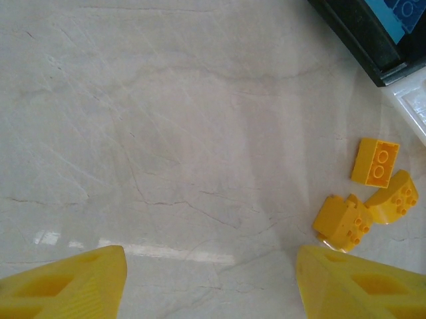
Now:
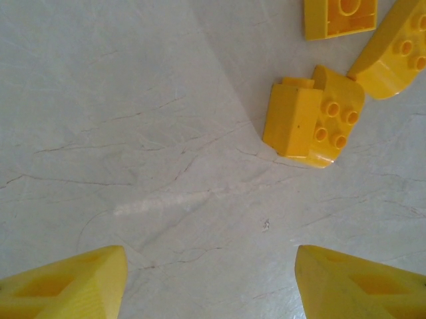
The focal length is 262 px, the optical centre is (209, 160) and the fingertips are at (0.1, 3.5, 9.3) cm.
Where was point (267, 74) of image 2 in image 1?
[327, 191]
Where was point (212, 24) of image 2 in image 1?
[310, 157]
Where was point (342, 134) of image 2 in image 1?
[358, 237]
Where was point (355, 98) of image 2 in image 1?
[368, 219]
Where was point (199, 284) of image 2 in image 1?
[239, 313]
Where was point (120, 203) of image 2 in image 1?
[224, 237]
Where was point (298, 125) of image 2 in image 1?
[343, 224]
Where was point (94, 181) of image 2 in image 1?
[218, 218]
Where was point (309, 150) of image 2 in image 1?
[341, 241]
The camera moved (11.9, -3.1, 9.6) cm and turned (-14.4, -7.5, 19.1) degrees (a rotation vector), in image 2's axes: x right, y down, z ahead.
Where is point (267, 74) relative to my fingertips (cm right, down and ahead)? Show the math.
In image 1: (327, 191)
Lens distortion: small
Without the rotation = (327, 191) rotated by (14.4, 7.5, -19.1) degrees = (366, 75)
Disparity in x = 366 − 267 = 99 px
Pixels from centre = 366 − 209 = 157 px
Depth = (focal length × move right − pixels from centre × move ahead) / disparity = (262 × 11.9 − 157 × 9.6) / 99 = (3117.8 − 1507.2) / 99 = 1610.6 / 99 = 16.3 cm
Right of the camera = (x − centre x) × depth / focal length = (267 − 209) × 16.3 / 262 = 3.6 cm
Down from the camera = (y − centre y) × depth / focal length = (74 − 160) × 16.3 / 262 = -5.4 cm
From the fingertips = (right, down, depth) − fingertips = (3.6, -5.4, 16.3) − (0.1, 3.5, 9.3) = (3.5, -8.9, 7.0) cm
Is that point where the fingertips would close? no
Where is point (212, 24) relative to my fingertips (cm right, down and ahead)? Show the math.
In image 1: (310, 157)
Lens distortion: small
Without the rotation = (310, 157) rotated by (14.4, 7.5, -19.1) degrees = (339, 45)
Disparity in x = 339 − 212 = 127 px
Pixels from centre = 339 − 209 = 130 px
Depth = (focal length × move right − pixels from centre × move ahead) / disparity = (262 × 11.9 − 130 × 9.6) / 127 = (3117.8 − 1248) / 127 = 1869.8 / 127 = 14.7 cm
Right of the camera = (x − centre x) × depth / focal length = (212 − 209) × 14.7 / 262 = 0.2 cm
Down from the camera = (y − centre y) × depth / focal length = (24 − 160) × 14.7 / 262 = -7.6 cm
From the fingertips = (right, down, depth) − fingertips = (0.2, -7.6, 14.7) − (0.1, 3.5, 9.3) = (0.1, -11.1, 5.4) cm
Is that point where the fingertips would close? no
